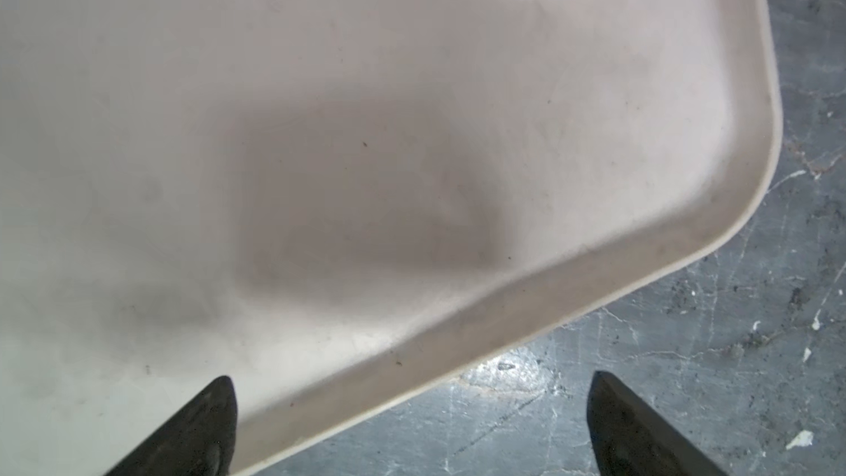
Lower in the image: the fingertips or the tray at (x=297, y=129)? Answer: In the image, the fingertips appear lower than the tray at (x=297, y=129).
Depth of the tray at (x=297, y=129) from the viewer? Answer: It's about 10.8 centimeters away.
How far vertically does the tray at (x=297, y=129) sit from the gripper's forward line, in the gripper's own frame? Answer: Target offset 5.3 centimeters up.
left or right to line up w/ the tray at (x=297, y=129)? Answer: I'm going with left.
